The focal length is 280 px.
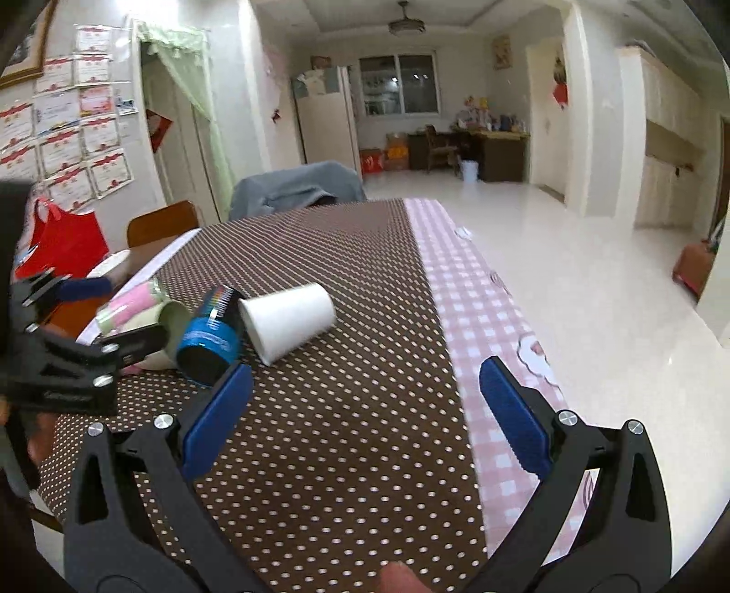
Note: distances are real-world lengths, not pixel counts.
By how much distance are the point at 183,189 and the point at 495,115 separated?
455.0 cm

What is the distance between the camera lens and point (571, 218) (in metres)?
2.257

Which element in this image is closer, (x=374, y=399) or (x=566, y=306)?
(x=374, y=399)

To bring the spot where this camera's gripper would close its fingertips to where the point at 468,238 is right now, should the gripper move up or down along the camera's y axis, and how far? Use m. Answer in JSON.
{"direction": "up", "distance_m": 0.113}

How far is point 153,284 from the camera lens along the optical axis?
1.113 feet

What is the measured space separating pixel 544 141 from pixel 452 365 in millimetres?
4001

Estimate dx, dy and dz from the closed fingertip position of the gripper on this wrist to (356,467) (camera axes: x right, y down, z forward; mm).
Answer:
(-9, 101, 47)

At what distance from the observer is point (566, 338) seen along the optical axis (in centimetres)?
110.6

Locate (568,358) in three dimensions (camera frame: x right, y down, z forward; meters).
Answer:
(0.922, 0.350, 1.011)

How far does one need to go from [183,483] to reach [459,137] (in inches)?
190.42

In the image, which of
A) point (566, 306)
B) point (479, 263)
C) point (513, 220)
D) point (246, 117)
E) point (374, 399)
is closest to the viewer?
point (374, 399)

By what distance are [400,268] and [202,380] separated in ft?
0.970

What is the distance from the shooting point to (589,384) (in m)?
0.868

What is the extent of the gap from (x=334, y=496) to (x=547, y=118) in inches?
164.99

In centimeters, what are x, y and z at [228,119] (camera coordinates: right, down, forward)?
(-114.7, -134.6, 184.8)

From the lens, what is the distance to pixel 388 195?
10.562ft

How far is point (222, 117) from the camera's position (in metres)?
1.831

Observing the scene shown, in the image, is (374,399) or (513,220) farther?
(513,220)

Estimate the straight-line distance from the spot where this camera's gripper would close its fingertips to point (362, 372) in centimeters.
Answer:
13.6

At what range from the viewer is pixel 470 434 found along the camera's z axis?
0.188 metres

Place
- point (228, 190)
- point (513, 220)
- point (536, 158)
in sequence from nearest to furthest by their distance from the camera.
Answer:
point (228, 190), point (513, 220), point (536, 158)

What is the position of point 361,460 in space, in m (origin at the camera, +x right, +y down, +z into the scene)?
(-0.004, 0.135, 0.182)

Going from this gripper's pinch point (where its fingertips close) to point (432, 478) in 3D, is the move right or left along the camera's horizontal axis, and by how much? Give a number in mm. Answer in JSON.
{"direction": "right", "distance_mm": 46}

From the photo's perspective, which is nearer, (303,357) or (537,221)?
(303,357)

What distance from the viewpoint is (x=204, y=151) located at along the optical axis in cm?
190.3

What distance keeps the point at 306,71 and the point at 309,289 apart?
3869mm

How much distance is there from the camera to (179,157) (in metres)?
1.842
